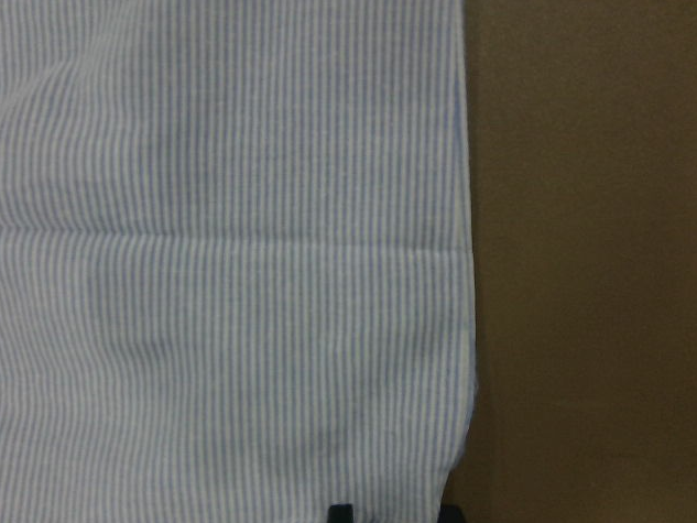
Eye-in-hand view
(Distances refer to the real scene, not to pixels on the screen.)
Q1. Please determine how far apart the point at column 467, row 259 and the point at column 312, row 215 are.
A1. 4.7cm

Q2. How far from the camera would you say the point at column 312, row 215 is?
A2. 14.9cm

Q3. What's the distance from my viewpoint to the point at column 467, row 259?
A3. 14.6cm

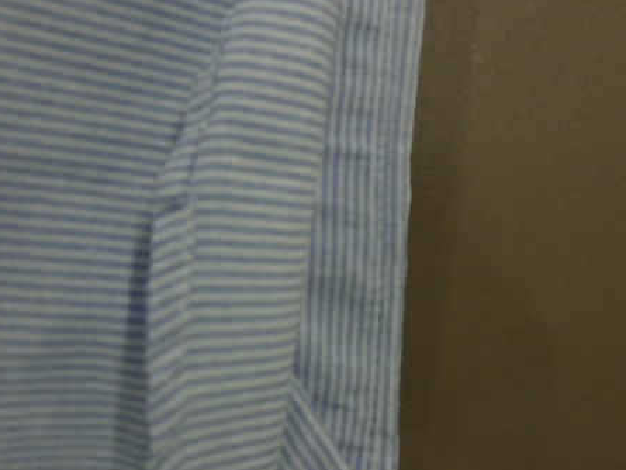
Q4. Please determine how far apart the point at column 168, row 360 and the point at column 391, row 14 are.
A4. 8.9cm

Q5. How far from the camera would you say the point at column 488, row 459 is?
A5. 16.4cm

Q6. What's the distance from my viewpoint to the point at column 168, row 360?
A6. 12.3cm

